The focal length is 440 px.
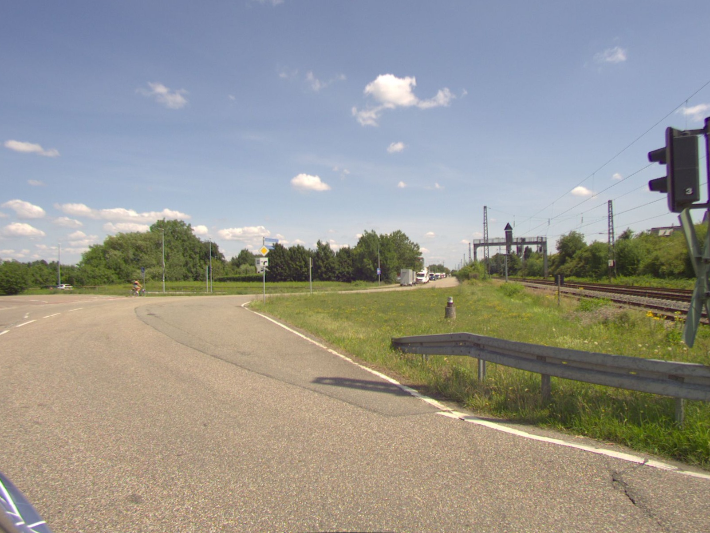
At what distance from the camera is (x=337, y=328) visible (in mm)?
13117

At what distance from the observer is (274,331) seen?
12746 mm

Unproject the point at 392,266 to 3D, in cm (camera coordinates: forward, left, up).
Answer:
(7786, -652, -2)

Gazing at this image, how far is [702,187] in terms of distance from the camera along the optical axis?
4.03 metres

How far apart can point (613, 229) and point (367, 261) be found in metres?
37.0

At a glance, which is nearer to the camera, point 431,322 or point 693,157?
point 693,157

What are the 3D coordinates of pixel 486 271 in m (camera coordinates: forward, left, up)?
(61.67, -18.19, -0.70)

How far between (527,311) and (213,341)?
1607cm

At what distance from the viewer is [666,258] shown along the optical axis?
53.6 meters

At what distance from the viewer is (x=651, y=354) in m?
7.22

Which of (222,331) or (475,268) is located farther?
(475,268)

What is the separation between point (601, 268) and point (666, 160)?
81.2m

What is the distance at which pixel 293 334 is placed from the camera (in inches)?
468

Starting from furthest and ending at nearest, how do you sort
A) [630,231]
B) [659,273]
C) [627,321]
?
1. [630,231]
2. [659,273]
3. [627,321]

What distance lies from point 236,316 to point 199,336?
6.19 metres

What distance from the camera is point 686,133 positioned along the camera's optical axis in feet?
13.8

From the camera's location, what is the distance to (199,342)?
34.7 ft

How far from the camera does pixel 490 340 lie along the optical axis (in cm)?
1044

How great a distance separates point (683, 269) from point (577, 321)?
148 ft

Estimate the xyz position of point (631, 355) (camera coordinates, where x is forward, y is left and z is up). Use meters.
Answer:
(7.32, -4.55, -1.42)

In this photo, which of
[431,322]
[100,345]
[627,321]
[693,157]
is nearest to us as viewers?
[693,157]

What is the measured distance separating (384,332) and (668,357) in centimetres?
660
